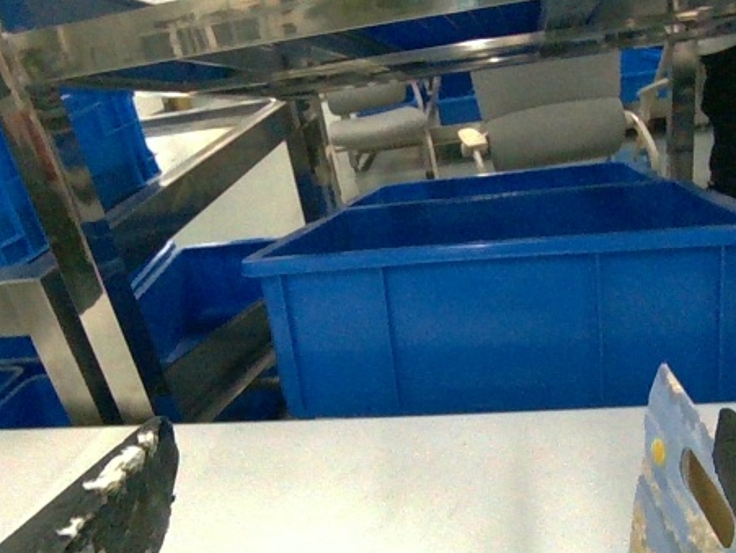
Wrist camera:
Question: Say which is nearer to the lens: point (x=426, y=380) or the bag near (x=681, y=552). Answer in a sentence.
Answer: It looks like the bag near (x=681, y=552) is nearer.

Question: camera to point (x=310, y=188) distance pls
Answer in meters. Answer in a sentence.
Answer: The camera is 1.276 m from point (x=310, y=188).

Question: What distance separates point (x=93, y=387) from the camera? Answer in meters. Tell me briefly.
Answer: Around 0.666 m.

